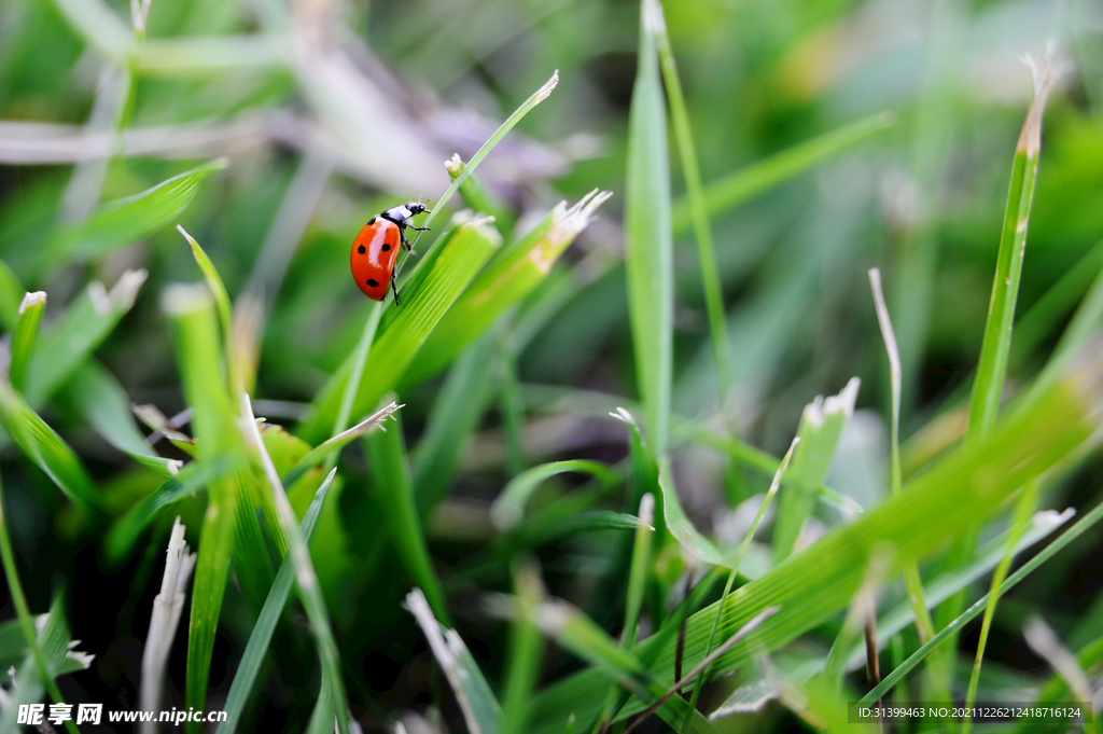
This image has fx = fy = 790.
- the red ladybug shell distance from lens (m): 0.059
